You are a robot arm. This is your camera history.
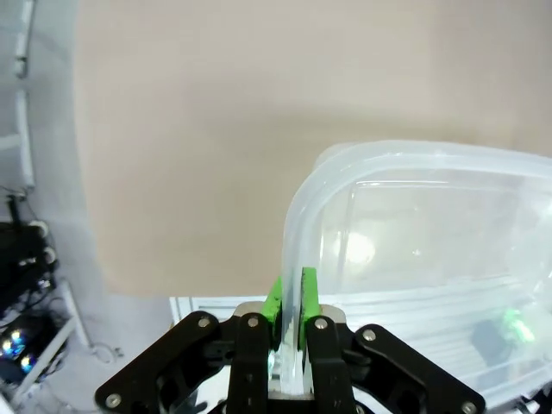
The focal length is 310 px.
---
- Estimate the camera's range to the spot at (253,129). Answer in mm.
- ~358 mm.
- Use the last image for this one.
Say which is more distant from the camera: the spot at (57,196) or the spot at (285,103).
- The spot at (57,196).
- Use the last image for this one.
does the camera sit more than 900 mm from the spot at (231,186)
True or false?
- False.
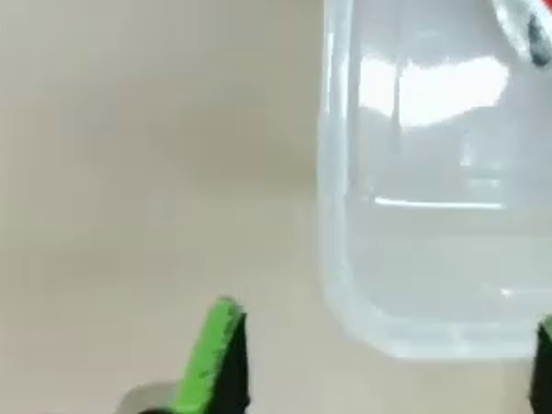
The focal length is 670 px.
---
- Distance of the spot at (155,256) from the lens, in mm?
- ~430 mm.
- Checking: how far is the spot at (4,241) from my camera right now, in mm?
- ~420 mm.
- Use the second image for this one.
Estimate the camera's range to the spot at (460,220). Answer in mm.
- ~399 mm.
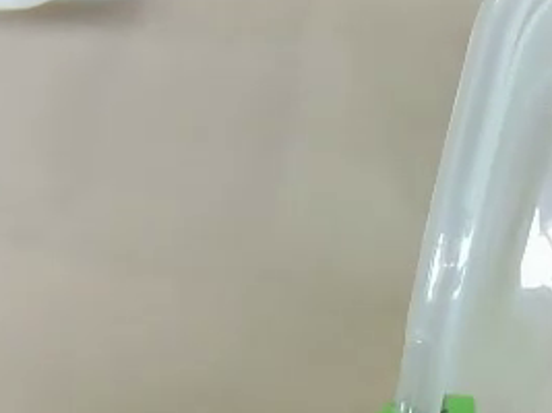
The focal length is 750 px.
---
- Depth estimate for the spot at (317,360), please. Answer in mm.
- ~362 mm.
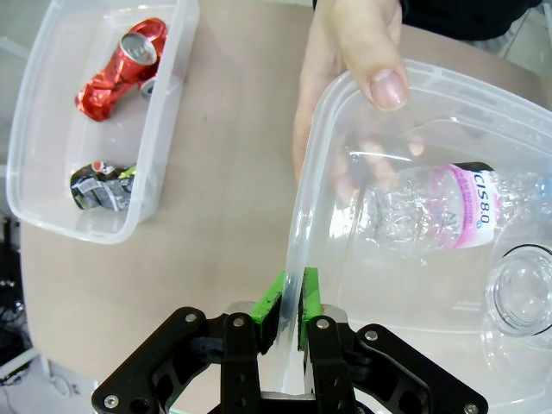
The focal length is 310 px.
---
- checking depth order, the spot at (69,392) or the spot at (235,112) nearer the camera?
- The spot at (235,112).
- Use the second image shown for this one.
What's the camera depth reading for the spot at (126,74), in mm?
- ~400 mm.
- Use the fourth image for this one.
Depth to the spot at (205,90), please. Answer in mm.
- ~357 mm.
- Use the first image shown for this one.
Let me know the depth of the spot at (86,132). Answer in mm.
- ~355 mm.
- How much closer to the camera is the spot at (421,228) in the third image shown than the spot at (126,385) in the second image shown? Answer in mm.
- 104 mm.
